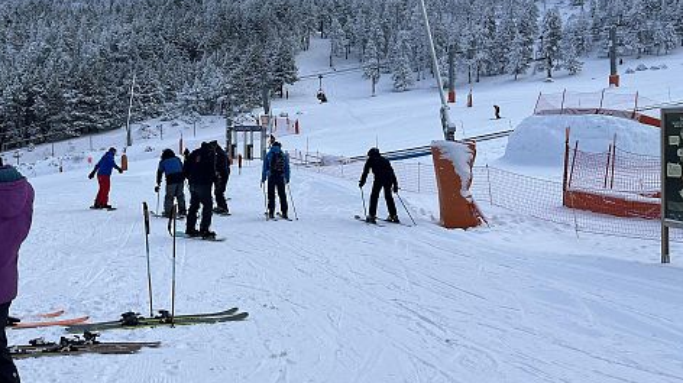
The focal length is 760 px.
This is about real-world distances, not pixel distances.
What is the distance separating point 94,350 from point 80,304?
2344mm

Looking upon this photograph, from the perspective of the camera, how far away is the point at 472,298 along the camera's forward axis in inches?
345

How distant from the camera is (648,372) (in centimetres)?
604

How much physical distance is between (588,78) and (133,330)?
7737 cm

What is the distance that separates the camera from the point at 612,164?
18.4 m

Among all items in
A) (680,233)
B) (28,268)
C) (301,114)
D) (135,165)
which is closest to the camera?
(28,268)

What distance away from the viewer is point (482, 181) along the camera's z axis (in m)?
22.0

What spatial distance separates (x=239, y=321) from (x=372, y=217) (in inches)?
315

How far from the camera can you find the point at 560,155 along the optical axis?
24.7m

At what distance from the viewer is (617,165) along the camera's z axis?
20914mm

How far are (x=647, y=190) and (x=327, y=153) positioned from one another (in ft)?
72.3

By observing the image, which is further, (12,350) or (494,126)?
(494,126)

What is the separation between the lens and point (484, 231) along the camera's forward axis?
14197mm

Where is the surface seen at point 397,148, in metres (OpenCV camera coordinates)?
(2.71, -2.15, 38.16)

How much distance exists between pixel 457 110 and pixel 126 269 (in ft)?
145

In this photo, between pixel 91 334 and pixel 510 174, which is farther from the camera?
pixel 510 174

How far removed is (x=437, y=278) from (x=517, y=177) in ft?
42.4

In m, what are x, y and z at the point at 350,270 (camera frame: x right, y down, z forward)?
(0.12, 1.10, 10.51)

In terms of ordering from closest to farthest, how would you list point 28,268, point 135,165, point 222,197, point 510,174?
point 28,268 → point 222,197 → point 510,174 → point 135,165

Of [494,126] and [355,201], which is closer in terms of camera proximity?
[355,201]

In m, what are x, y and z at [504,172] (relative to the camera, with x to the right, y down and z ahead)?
(4.73, -0.55, 22.85)

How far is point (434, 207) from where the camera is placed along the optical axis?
17728 mm

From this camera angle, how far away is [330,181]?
23896 mm
